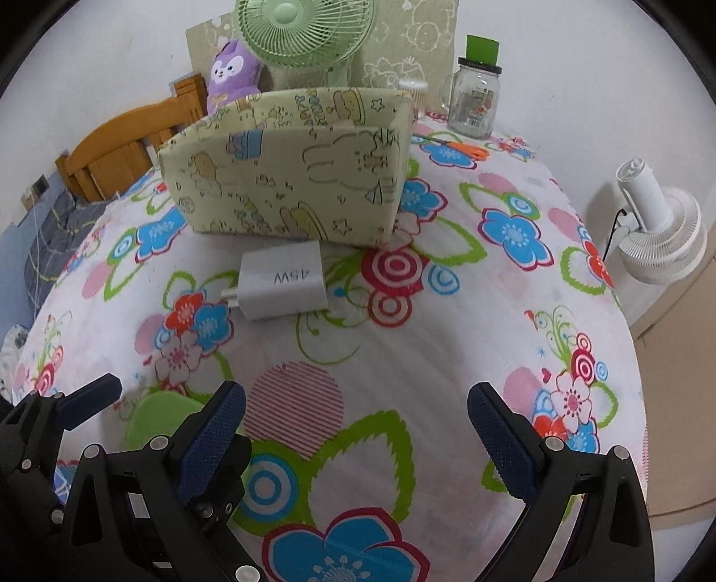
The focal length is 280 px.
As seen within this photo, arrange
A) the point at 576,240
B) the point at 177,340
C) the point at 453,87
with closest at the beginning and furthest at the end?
the point at 177,340 < the point at 576,240 < the point at 453,87

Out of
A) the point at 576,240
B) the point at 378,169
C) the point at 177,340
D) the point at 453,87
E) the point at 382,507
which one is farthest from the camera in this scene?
the point at 453,87

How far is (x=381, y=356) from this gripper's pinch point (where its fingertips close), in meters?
0.04

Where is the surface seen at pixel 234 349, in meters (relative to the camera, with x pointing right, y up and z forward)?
(-0.079, -0.027, 0.166)

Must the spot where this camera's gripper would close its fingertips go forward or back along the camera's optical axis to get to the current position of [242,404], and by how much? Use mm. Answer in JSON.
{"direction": "back", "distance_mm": 24}

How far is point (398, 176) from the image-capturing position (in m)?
0.16

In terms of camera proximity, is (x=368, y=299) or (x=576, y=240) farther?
(x=576, y=240)

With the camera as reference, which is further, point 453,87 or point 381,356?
point 453,87

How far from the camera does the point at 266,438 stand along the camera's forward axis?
135mm

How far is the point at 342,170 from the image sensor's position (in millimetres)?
153

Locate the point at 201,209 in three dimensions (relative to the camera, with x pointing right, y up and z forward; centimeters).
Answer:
(-13.4, 8.4, 20.1)

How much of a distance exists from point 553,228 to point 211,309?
0.34 meters

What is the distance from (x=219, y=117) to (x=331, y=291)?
22.3 centimetres

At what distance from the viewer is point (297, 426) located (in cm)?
13.9

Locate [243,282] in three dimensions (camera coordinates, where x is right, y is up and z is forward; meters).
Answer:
(-0.071, 0.016, 0.163)

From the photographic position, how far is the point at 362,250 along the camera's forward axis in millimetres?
212

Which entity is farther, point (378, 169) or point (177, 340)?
point (177, 340)

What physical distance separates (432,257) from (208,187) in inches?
7.28

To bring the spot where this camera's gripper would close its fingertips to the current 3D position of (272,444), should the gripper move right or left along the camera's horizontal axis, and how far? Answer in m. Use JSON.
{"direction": "left", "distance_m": 0.047}

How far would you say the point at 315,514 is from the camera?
11.1 centimetres

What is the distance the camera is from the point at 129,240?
24.4 cm

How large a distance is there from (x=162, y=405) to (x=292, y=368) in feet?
0.30

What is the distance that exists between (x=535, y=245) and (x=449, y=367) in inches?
6.32

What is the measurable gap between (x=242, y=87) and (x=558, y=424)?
66.2 cm

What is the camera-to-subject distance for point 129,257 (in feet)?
0.75

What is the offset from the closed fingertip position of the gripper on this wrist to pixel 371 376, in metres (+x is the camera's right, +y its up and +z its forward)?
(0.008, -0.003, 0.026)

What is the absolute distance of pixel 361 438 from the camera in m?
0.14
